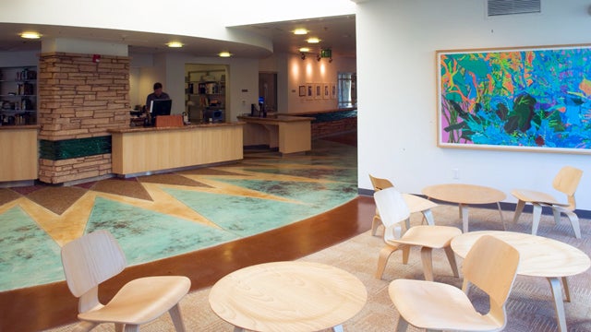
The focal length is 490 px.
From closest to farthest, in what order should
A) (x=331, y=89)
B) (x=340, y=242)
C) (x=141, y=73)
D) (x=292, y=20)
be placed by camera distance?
(x=340, y=242), (x=292, y=20), (x=141, y=73), (x=331, y=89)

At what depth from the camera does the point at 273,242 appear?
17.3 feet

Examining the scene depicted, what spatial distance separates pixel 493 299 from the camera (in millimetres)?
2561

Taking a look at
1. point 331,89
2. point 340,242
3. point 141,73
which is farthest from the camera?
point 331,89

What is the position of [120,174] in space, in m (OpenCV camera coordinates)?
(-3.26, 0.16, 9.10)

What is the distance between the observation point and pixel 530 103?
6.16 metres

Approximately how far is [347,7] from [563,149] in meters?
3.65

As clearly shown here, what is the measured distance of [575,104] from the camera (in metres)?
5.90

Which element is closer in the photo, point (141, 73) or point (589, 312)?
point (589, 312)

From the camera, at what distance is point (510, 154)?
6.39 m

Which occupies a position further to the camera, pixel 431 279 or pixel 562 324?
pixel 431 279

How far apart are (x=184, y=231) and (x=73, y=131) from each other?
13.6 ft

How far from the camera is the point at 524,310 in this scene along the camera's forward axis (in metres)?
3.48

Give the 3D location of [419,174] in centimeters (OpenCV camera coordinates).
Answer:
(179, 13, 704)

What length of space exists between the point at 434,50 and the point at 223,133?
5339 millimetres

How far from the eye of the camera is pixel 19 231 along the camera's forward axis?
18.8 feet

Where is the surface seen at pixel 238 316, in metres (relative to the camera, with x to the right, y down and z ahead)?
(-0.27, 0.71, 2.31)

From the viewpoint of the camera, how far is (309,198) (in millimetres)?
7371

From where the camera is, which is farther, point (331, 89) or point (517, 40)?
point (331, 89)

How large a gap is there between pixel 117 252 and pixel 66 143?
623 cm

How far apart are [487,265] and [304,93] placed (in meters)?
13.9

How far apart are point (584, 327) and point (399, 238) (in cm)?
143

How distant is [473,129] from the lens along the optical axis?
655cm
